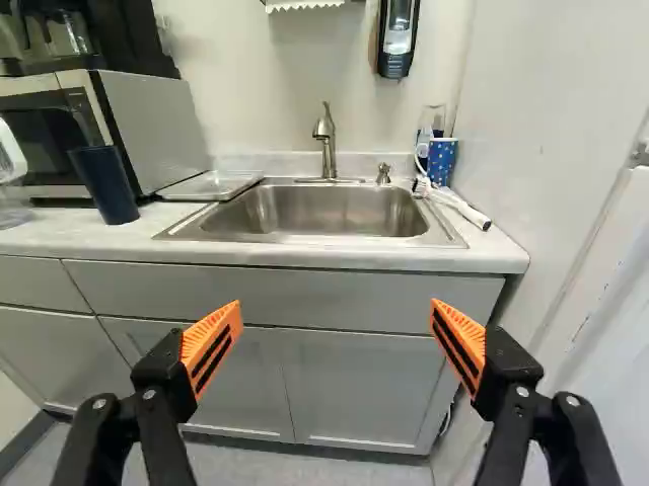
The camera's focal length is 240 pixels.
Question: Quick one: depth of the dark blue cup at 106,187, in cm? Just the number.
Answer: 52.2

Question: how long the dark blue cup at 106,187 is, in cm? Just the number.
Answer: 17.1

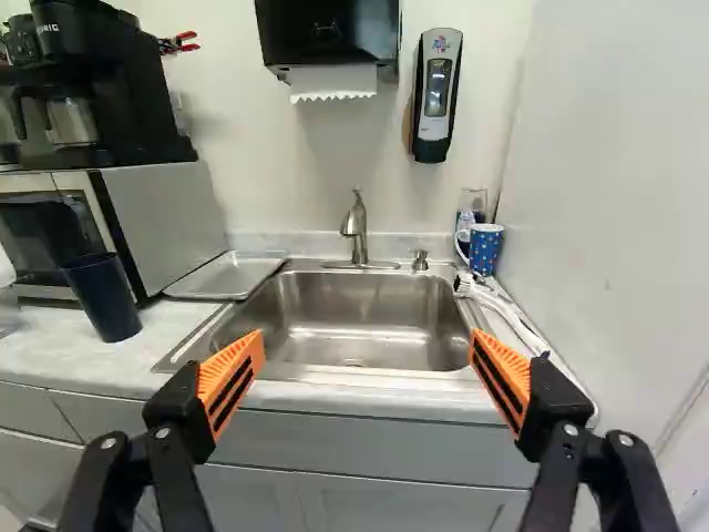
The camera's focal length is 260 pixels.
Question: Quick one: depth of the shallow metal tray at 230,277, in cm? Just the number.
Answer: 80.0

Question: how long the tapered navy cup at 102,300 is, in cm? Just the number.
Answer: 18.2

